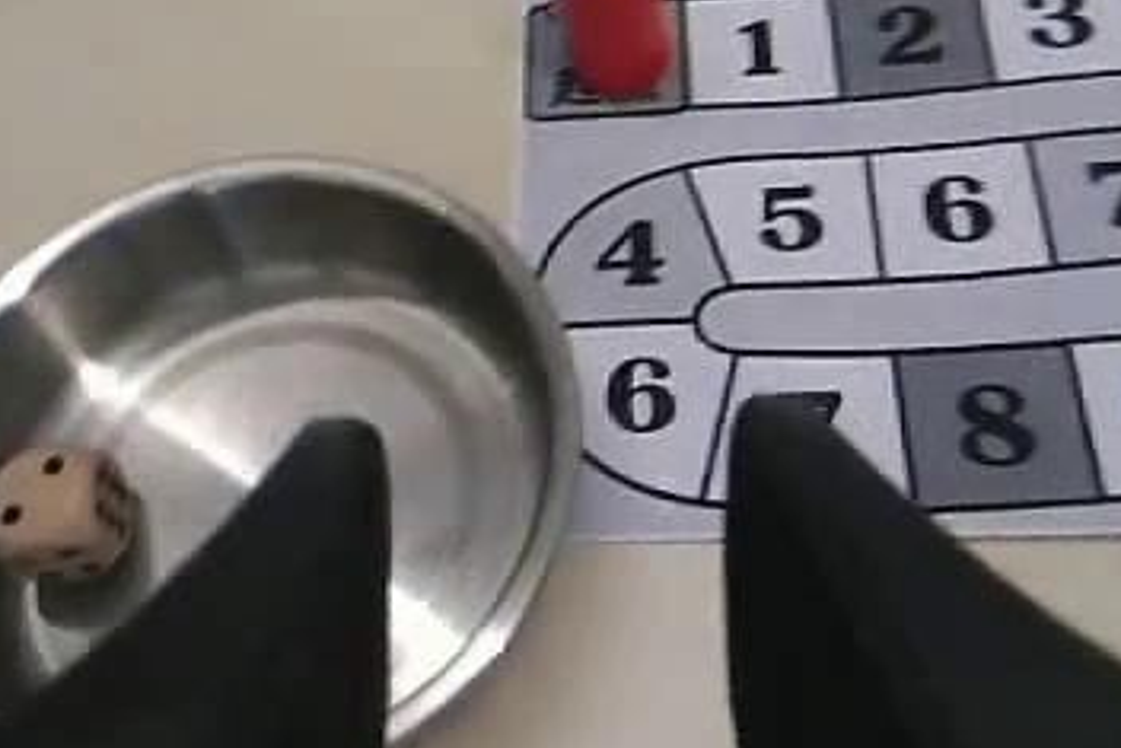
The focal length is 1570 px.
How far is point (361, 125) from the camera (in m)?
0.511
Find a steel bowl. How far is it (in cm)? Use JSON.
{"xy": [237, 300], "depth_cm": 47.1}
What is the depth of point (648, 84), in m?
0.501
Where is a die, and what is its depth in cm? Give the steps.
Location: (62, 507)
Opposite edges: (55, 576), (64, 446)
Apparent size = sqrt((64 - 55)**2 + (576 - 446)**2) = 130 px
True size ~ 3.4 cm
Depth = focal length * true size / apparent size = 1570 * 3.4 / 130 = 41.1 cm
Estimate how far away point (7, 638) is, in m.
0.415
